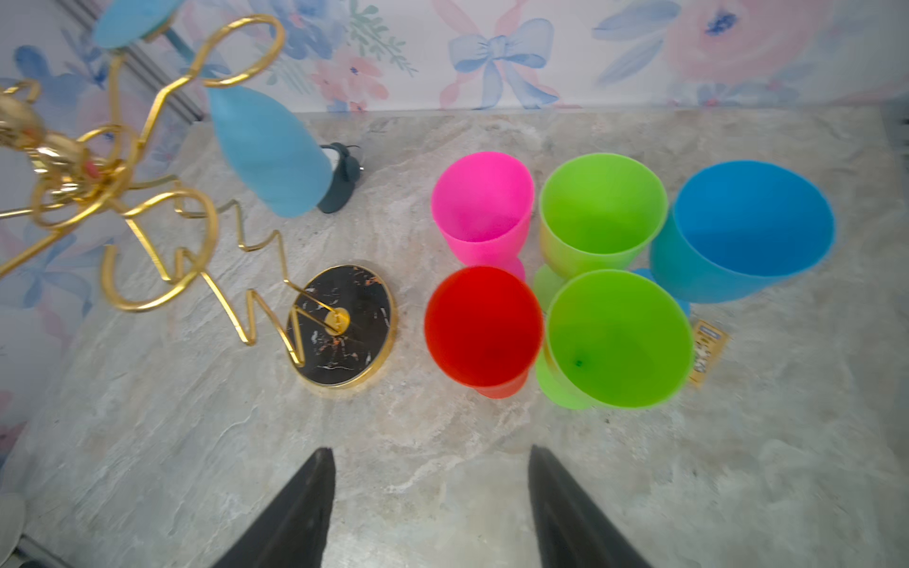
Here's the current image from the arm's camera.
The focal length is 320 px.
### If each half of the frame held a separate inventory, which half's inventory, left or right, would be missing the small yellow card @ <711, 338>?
left

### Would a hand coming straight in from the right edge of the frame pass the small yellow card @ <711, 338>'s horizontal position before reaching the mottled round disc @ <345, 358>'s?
yes

